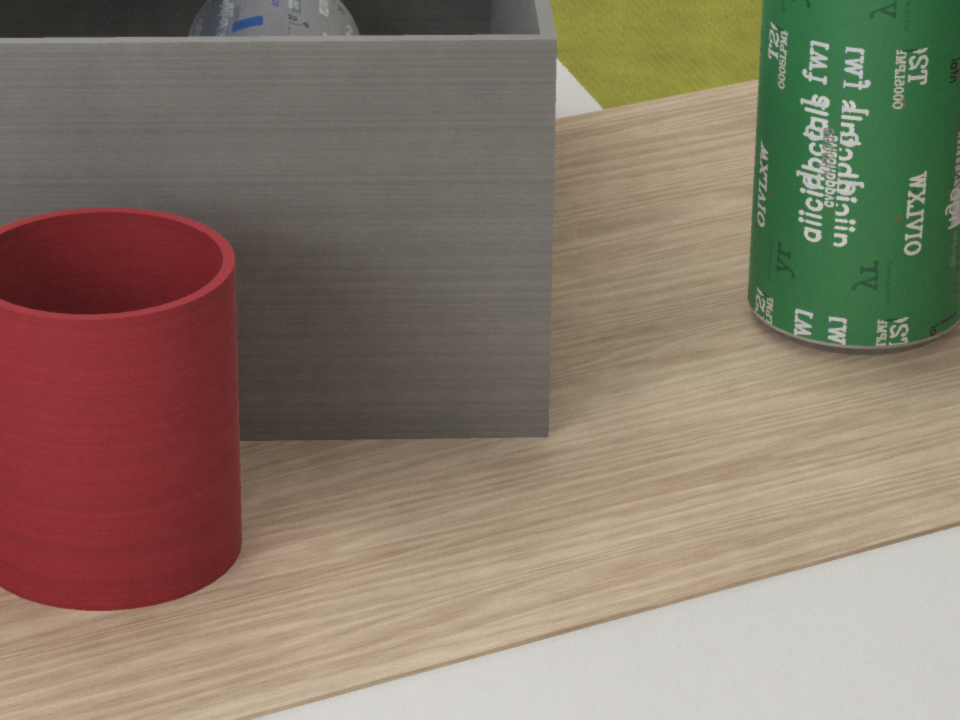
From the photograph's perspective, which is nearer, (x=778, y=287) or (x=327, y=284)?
(x=327, y=284)

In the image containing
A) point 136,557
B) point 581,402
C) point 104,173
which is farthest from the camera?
point 581,402

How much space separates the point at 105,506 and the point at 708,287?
0.264 meters

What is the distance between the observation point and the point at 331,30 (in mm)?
1066

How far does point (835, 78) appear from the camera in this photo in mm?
940

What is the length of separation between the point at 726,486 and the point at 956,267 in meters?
0.123

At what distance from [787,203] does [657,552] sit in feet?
0.471

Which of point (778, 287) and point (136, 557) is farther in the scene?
point (778, 287)

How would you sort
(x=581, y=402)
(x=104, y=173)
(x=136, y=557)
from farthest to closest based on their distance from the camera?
1. (x=581, y=402)
2. (x=104, y=173)
3. (x=136, y=557)

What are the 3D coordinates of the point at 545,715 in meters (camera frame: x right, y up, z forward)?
(0.016, -0.087, 0.799)

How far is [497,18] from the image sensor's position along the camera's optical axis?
1100 mm

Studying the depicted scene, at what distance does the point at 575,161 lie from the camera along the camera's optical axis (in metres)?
1.114

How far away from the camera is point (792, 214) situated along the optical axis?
96.6cm

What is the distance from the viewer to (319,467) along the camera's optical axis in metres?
0.912

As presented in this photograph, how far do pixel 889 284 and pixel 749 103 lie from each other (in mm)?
212

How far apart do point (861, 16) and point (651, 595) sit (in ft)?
0.620

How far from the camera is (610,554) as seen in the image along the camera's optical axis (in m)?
0.869

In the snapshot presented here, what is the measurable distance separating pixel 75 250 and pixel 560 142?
299mm

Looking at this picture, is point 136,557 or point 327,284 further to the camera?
point 327,284

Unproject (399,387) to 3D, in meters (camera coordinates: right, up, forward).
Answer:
(-0.023, -0.008, 0.920)

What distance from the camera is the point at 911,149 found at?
37.31 inches

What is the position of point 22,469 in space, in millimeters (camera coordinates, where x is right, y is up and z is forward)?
(-116, -28, 827)

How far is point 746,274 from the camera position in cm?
103.2
